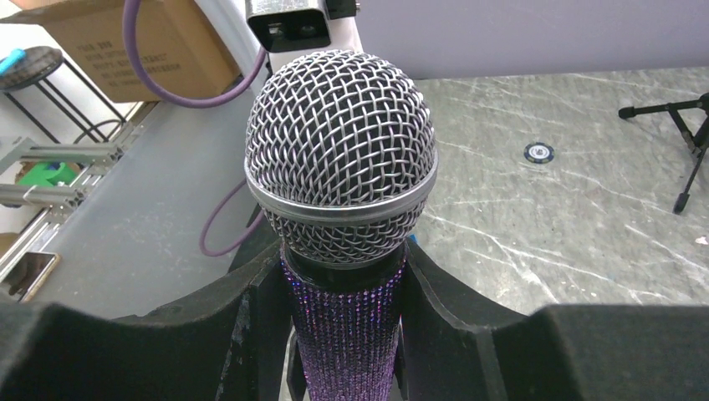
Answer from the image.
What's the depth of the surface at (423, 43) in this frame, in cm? The camera is 67.3 centimetres from the surface at (423, 43).
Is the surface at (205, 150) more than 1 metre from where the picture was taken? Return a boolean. false
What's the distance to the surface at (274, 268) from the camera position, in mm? It's 105 millimetres away.
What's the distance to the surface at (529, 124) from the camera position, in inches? 21.8 inches from the camera.
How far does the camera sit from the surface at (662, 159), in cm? Depth: 46.2 centimetres.
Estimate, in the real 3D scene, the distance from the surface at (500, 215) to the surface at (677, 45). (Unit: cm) About 43.7 centimetres apart.
